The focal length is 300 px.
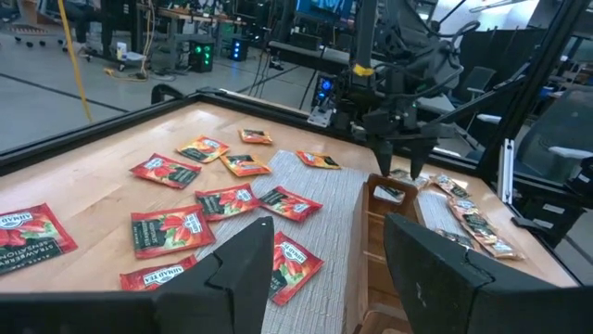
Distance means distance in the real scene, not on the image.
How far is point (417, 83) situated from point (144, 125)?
1.566ft

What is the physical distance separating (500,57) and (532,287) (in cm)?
321.8

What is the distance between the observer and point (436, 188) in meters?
0.58

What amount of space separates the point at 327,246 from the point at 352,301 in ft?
0.32

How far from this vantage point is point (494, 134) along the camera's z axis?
0.66 meters

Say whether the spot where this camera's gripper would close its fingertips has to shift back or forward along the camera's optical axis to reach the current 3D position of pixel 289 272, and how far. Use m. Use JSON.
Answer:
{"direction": "forward", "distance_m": 0.189}

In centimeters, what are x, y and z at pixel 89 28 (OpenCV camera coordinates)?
(-249.0, -167.9, 352.2)

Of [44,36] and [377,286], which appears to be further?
[44,36]

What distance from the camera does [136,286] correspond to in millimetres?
251

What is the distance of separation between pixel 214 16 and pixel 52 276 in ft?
13.52

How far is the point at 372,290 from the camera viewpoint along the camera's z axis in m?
0.29

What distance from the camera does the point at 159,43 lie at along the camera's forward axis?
381.4 cm

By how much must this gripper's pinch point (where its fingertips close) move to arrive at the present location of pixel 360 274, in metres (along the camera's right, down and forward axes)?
(0.044, 0.073, 0.154)

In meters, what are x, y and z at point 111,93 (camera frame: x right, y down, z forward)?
(-1.746, -0.713, 2.770)

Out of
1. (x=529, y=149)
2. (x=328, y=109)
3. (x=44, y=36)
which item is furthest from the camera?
(x=44, y=36)

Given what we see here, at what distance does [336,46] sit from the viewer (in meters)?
1.24

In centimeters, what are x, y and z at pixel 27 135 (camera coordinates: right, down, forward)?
(-168.7, -21.0, 184.2)

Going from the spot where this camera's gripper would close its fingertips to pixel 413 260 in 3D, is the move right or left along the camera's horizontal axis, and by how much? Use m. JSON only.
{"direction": "right", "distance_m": 0.022}

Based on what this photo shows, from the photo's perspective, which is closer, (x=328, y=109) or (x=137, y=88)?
(x=328, y=109)

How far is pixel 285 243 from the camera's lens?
1.098 feet

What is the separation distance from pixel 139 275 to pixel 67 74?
363.3 cm

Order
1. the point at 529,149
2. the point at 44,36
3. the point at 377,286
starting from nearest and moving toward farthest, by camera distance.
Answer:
the point at 377,286, the point at 529,149, the point at 44,36

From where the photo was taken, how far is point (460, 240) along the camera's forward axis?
1.400 ft

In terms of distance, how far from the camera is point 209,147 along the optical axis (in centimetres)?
51.5

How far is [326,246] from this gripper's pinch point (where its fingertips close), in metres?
0.26

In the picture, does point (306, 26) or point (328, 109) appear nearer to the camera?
point (328, 109)

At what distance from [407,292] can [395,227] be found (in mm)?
19
